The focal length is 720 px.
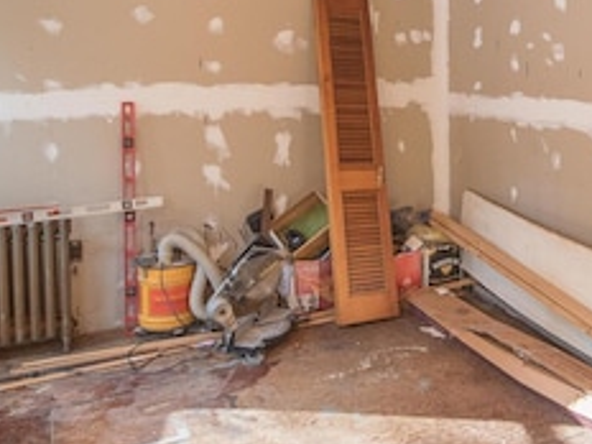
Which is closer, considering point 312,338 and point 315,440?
point 315,440

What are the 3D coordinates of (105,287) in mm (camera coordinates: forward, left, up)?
(4367, 999, -329)

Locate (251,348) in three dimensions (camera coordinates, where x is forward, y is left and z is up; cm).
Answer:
(391, 19, -62)

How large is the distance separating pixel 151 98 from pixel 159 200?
578 mm

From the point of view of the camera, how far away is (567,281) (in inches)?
144

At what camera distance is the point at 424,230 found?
4.68 metres

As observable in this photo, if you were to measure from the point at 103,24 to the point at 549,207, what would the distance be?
106 inches

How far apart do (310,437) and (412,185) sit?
230 centimetres

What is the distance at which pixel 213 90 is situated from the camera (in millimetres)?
4378

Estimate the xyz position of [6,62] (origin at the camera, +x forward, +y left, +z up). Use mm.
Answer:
(4025, 1444, 846)

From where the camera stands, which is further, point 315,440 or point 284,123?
point 284,123

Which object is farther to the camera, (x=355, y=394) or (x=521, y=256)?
(x=521, y=256)

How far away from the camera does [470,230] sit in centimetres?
460

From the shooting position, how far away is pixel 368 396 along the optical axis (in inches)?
132

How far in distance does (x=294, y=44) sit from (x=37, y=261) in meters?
1.85

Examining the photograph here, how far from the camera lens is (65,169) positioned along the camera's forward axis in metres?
4.21

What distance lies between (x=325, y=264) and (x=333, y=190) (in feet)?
1.55

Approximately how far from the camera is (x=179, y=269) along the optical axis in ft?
13.6

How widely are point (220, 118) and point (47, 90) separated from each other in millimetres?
915

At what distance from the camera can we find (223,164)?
4.47 m

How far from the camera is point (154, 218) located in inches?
173
